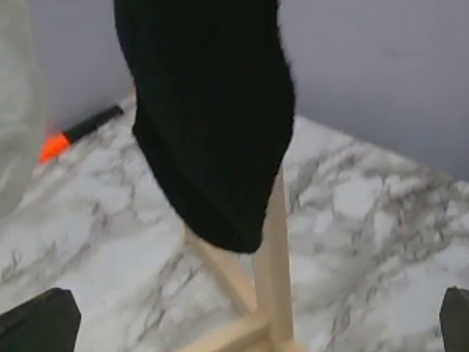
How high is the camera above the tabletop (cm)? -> About 34.5cm.
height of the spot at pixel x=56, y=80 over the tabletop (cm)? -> About 5.2cm.
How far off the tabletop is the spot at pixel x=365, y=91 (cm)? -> About 2.8cm.
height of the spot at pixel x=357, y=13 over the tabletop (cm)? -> About 10.4cm.
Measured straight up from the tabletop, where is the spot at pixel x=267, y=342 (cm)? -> About 1.8cm.
